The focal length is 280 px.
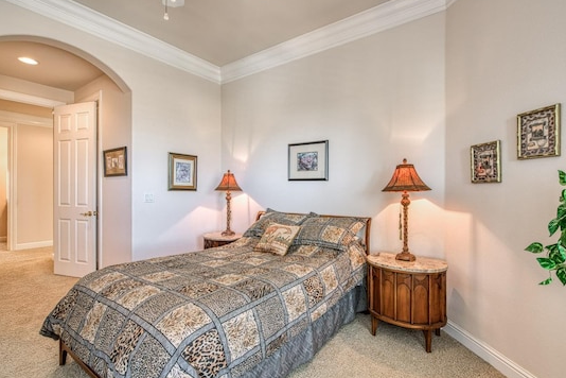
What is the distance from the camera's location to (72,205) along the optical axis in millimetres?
4164

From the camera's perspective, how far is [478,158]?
2.00 m

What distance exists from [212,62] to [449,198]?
3500mm

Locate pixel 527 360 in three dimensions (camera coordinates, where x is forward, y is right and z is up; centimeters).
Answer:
(157, 152, -106)

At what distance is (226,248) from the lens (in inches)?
108

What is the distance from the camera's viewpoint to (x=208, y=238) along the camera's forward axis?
3.55 m

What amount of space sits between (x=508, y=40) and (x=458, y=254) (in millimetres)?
1585

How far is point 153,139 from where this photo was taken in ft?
11.8

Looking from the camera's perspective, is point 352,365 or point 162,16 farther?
point 162,16

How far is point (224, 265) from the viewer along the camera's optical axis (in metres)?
2.10

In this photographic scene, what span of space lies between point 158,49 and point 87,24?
72 cm

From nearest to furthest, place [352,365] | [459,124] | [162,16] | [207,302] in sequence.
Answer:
[207,302], [352,365], [459,124], [162,16]

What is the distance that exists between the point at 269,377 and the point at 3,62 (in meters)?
5.05

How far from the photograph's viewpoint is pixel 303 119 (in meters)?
3.39

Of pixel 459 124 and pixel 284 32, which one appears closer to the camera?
pixel 459 124

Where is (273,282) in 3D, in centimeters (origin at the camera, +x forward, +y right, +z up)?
(175, -5, -60)

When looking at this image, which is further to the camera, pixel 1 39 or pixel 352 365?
pixel 1 39

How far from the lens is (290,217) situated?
3084 millimetres

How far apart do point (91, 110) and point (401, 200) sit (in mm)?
4178

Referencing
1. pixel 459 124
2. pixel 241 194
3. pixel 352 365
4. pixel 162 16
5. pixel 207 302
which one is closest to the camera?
pixel 207 302

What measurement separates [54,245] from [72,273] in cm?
54

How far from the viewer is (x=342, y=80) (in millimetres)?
3090

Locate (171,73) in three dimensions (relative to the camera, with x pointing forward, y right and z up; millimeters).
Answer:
(3774, -1420, 1473)
